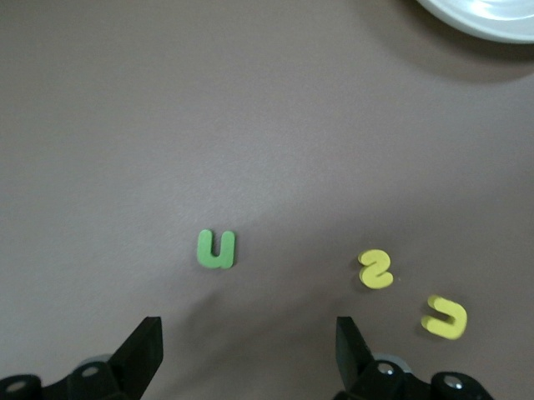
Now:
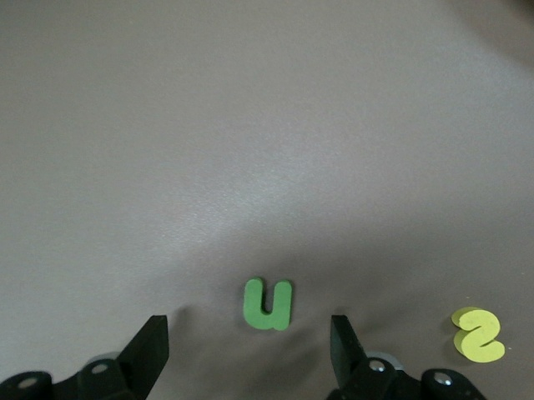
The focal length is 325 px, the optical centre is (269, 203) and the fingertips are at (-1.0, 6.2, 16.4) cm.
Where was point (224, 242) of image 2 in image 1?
[182, 202]
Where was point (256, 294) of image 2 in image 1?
[207, 241]
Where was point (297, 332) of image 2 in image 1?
[239, 271]
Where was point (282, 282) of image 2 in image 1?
[227, 232]
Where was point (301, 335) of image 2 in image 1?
[243, 274]
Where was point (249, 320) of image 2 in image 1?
[201, 261]
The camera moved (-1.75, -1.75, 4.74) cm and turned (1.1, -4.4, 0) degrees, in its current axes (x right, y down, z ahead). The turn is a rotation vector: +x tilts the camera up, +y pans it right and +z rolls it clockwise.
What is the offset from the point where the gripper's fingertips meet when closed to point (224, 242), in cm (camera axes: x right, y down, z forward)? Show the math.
Match in image 1: (182, 202)
Lens distortion: small
Without the rotation = (182, 202) rotated by (-1.1, 4.4, 0) degrees = (208, 208)
Parallax in y = 208 - 242 = -34 px
Pixels from centre = 208 - 203 = 5 px
Depth = (focal length * move down - pixels from centre * move ahead) / parallax = (325 * (-1.75) - 5 * 4.74) / (-34) = (-568.75 - 23.7) / (-34) = -592.45 / (-34) = 17.4 cm
Right of the camera = (x - centre x) * depth / focal length = (224 - 269) * 17.4 / 325 = -2.4 cm
Down from the camera = (y - centre y) * depth / focal length = (242 - 203) * 17.4 / 325 = 2.1 cm
Offset = (right, down, depth) - fingertips = (-2.4, 2.1, 17.4) - (-1.0, 6.2, 16.4) = (-1.4, -4.1, 1.0) cm
Would closing now pinch that exact spot? no
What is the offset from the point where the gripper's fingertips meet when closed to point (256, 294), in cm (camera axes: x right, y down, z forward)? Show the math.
Match in image 1: (207, 241)
Lens distortion: small
Without the rotation = (207, 241) rotated by (-1.1, 4.4, 0) degrees = (232, 247)
Parallax in y = 247 - 294 = -47 px
Pixels from centre = 247 - 203 = 44 px
Depth = (focal length * move down - pixels from centre * move ahead) / parallax = (325 * (-1.75) - 44 * 4.74) / (-47) = (-568.75 - 208.56) / (-47) = -777.31 / (-47) = 16.5 cm
Right of the camera = (x - centre x) * depth / focal length = (256 - 269) * 16.5 / 325 = -0.7 cm
Down from the camera = (y - centre y) * depth / focal length = (294 - 203) * 16.5 / 325 = 4.6 cm
Offset = (right, down, depth) - fingertips = (-0.7, 4.6, 16.5) - (-1.0, 6.2, 16.4) = (0.3, -1.6, 0.1) cm
Would closing now pinch that exact spot? maybe
